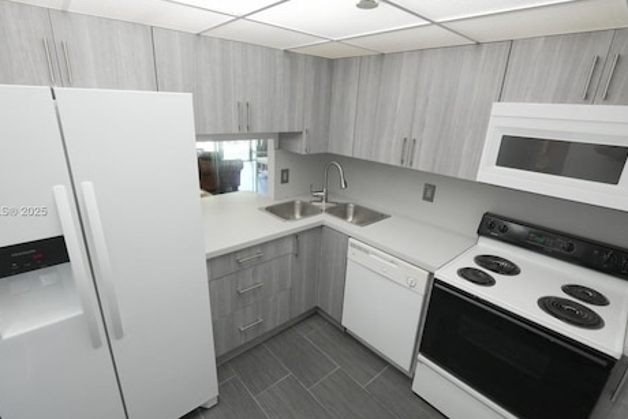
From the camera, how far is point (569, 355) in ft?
4.22

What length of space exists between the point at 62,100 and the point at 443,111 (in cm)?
186

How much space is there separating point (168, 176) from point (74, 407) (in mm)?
1061

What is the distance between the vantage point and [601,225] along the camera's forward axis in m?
1.66

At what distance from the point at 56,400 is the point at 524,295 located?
215 centimetres

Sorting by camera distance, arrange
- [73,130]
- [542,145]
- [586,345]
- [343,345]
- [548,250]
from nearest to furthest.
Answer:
1. [73,130]
2. [586,345]
3. [542,145]
4. [548,250]
5. [343,345]

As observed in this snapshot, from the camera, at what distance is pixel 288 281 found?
228 centimetres

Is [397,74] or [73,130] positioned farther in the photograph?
[397,74]

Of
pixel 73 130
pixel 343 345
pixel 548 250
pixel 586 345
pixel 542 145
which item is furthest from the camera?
pixel 343 345

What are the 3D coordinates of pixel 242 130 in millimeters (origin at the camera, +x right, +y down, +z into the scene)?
(-491, -539, 2069)

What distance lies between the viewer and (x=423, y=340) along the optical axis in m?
1.82

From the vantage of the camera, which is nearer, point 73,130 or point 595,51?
point 73,130

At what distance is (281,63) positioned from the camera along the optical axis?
2.17 meters

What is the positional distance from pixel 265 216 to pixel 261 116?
0.74 metres

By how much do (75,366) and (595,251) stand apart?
2.55 metres

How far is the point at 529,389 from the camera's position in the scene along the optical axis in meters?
1.44

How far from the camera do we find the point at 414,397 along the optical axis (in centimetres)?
194

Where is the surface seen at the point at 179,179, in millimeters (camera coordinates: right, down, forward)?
(-599, -133, 1340)

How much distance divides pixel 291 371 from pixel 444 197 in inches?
65.3

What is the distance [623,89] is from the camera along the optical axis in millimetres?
1290

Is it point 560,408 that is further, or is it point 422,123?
point 422,123

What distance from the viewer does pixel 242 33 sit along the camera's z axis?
1.74 metres

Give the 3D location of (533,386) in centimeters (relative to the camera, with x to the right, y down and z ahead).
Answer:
(102, 82, 142)
